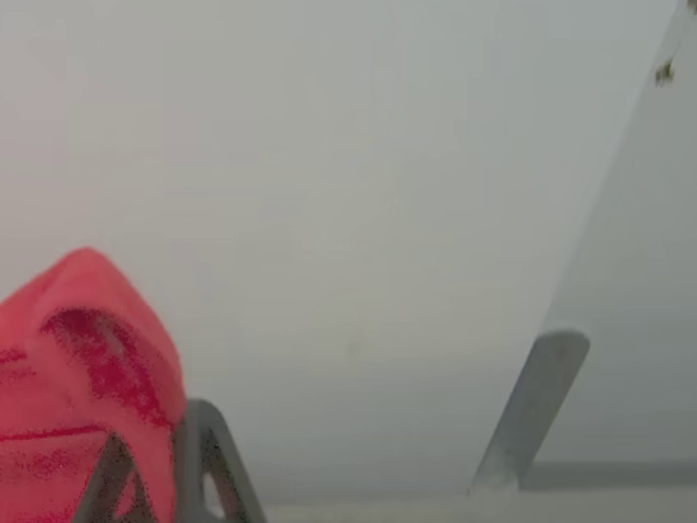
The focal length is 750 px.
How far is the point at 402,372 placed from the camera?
1.531 feet

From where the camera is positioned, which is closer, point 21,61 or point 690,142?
point 21,61

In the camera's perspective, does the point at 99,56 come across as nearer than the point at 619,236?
Yes

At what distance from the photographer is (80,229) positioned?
360 mm

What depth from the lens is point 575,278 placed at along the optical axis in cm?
46.9

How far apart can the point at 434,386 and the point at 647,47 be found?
0.211 m

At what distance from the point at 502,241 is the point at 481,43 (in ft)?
0.363

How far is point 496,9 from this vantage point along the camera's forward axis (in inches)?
13.80

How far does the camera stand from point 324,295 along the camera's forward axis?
419 mm

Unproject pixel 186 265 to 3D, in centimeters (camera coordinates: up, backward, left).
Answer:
(-0.1, -38.7, 8.4)

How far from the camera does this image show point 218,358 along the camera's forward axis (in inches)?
16.90

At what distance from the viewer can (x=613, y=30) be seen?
37.1cm

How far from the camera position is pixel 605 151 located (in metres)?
0.409

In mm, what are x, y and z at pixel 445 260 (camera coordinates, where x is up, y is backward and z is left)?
(0, -424, -49)

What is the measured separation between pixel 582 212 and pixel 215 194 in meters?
0.193

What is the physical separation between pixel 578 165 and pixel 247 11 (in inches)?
7.28

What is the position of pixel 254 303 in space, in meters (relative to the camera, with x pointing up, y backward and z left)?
(-0.022, -0.411, 0.051)

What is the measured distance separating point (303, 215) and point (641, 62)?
0.162m

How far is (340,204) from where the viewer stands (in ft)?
1.270

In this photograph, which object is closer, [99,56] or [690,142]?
[99,56]

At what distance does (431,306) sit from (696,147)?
0.506ft
